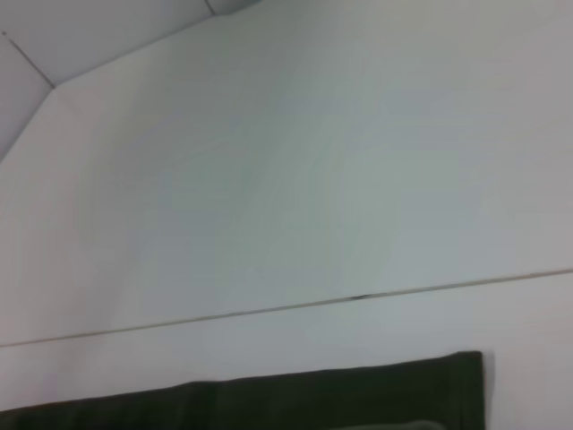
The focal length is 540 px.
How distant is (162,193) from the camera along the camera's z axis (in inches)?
24.42

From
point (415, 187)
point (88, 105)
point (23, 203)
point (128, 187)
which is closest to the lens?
point (415, 187)

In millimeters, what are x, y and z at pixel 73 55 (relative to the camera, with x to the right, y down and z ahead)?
(-407, -301, 1021)

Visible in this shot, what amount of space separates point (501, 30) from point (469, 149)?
15.5cm

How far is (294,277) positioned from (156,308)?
14.1cm

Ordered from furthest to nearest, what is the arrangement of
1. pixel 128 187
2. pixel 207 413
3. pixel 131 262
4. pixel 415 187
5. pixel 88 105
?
pixel 88 105, pixel 128 187, pixel 131 262, pixel 415 187, pixel 207 413

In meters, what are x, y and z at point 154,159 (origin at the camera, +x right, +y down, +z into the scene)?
(-0.173, -0.071, 0.685)

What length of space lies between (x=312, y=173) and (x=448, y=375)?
0.246m

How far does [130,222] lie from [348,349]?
34.3 cm

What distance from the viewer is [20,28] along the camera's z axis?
98.1cm

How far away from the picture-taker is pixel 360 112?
538 millimetres

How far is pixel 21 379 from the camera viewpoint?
0.518 m

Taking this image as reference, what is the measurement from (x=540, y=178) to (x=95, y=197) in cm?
52.9

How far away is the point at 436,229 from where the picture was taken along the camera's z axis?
0.396 m

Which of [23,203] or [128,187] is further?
[23,203]

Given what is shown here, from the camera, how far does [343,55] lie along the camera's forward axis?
2.055 ft

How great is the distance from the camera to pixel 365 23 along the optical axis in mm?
651

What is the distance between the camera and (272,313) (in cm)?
41.8

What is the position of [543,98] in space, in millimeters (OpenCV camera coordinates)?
(198, -93, 431)

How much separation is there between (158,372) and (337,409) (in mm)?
169

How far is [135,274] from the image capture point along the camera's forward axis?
21.30 inches

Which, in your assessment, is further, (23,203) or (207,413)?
(23,203)
